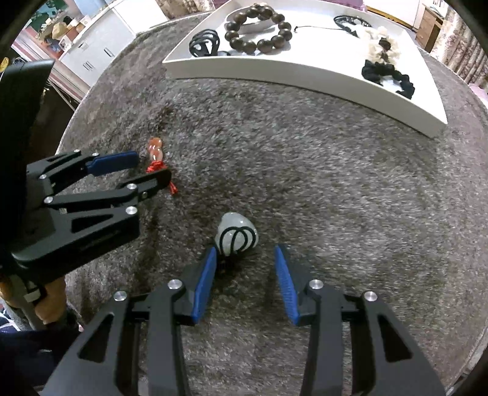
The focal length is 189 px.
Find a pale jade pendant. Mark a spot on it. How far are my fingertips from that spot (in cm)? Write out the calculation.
Where the fingertips would meet: at (246, 252), depth ≈ 12.9 cm
Pale jade pendant: at (236, 233), depth ≈ 12.9 cm
Ahead = object depth - fingertip depth = 12.9 - 12.9 = 0.0 cm
Right of the fingertips ≈ -0.7 cm
Down from the fingertips ≈ -1.4 cm
Distance = √(ahead² + right² + down²) = √(0.0² + (-0.7)² + (-1.4)²) = 1.6 cm
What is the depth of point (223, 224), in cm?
14.2
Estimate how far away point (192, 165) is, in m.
0.167
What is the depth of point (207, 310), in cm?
13.6
